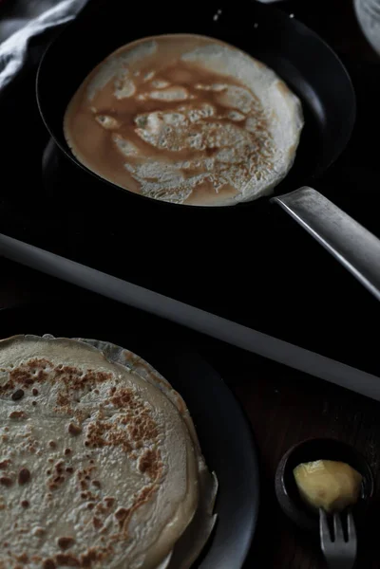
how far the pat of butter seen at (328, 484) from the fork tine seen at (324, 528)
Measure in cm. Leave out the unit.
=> 3
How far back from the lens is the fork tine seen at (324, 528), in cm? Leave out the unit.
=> 67
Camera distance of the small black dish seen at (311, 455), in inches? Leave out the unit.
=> 28
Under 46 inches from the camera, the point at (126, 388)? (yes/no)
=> yes
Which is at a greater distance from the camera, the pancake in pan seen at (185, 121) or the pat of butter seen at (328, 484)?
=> pancake in pan
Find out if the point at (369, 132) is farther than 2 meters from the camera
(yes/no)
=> no
